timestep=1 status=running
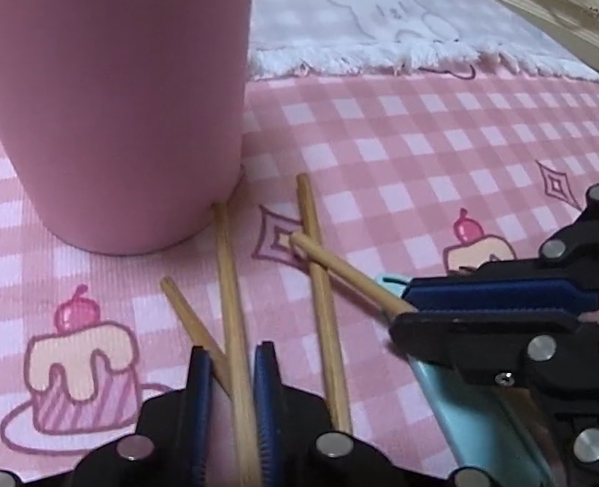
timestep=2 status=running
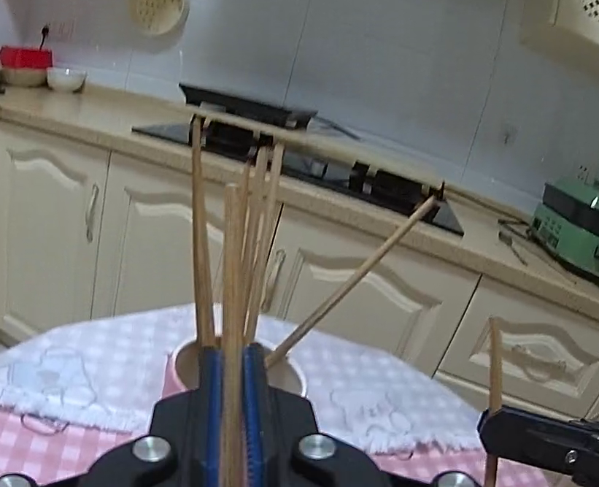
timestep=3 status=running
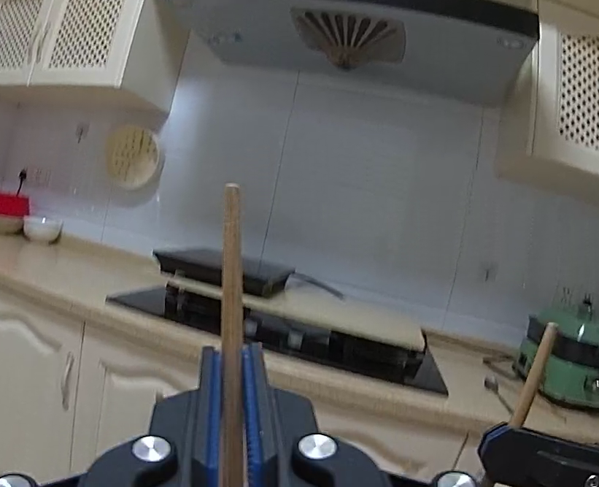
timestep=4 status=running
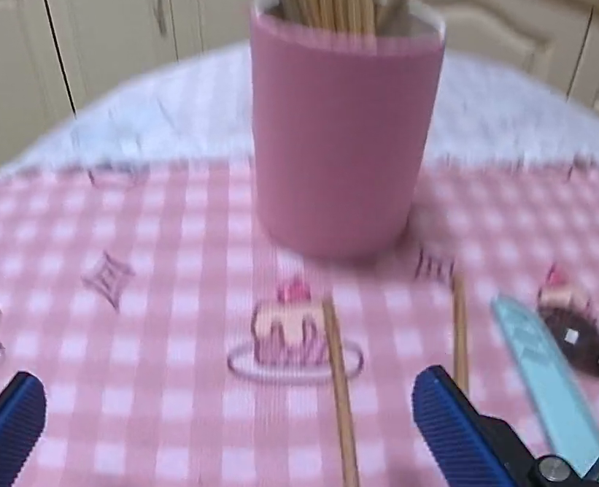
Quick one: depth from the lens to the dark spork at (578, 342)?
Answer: around 0.191m
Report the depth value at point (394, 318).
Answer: around 0.197m
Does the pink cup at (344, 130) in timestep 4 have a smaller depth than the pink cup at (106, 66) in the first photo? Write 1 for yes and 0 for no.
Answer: 0
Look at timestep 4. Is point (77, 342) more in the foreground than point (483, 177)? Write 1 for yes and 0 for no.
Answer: 1
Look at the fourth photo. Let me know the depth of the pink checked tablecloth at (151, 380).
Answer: around 0.168m
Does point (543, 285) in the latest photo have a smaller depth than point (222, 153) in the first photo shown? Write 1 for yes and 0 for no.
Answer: 0
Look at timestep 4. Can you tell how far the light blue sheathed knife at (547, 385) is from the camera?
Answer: around 0.170m
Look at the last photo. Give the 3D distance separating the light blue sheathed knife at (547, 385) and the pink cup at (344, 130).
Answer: around 0.140m
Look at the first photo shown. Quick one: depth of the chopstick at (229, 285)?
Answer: around 0.137m
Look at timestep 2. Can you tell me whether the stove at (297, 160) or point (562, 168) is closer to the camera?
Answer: the stove at (297, 160)
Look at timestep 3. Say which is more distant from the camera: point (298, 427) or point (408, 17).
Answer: point (408, 17)
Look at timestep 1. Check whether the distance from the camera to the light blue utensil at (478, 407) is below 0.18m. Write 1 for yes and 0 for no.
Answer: 1
